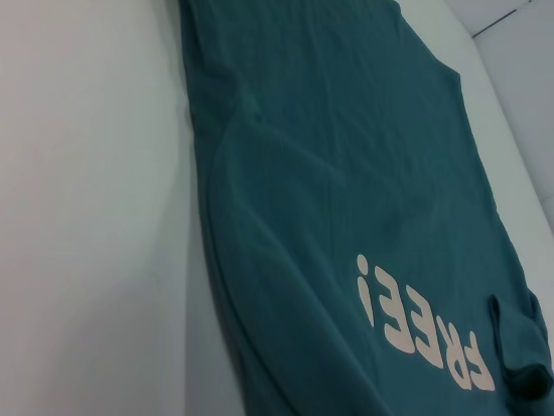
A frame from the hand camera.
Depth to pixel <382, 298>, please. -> approx. 38.6 centimeters
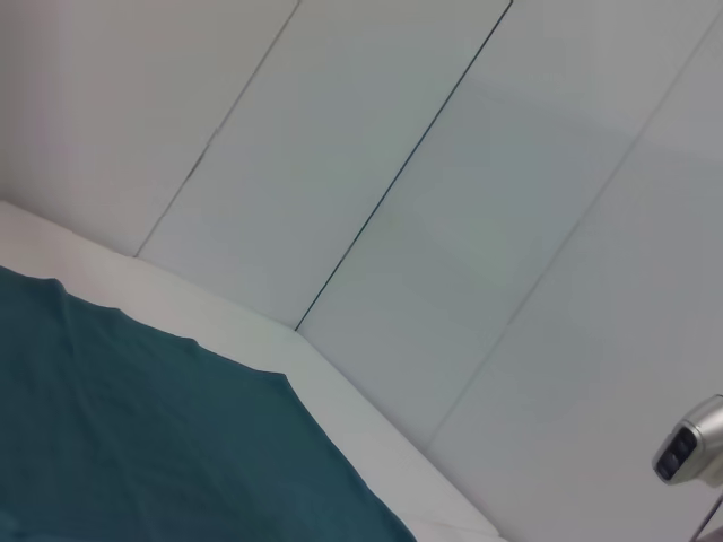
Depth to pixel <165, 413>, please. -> approx. 62.6 centimeters
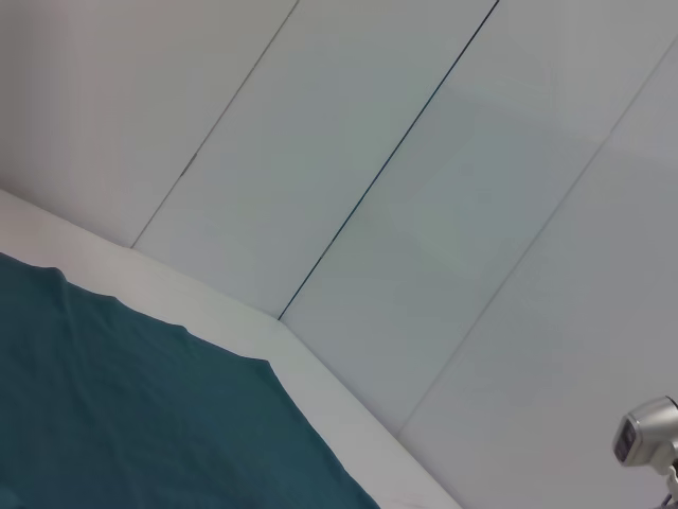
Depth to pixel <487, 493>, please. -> approx. 98.4 centimeters
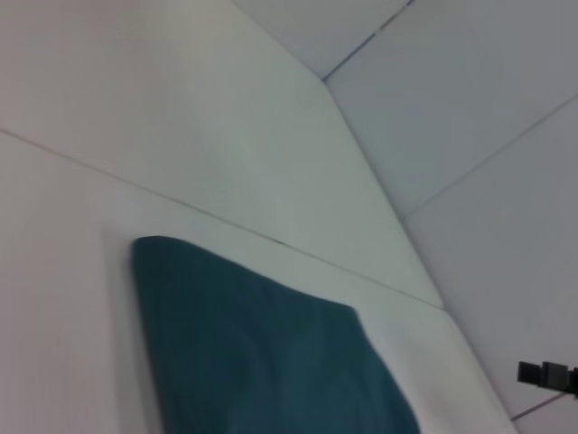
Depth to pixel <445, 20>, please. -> approx. 105.8 centimeters
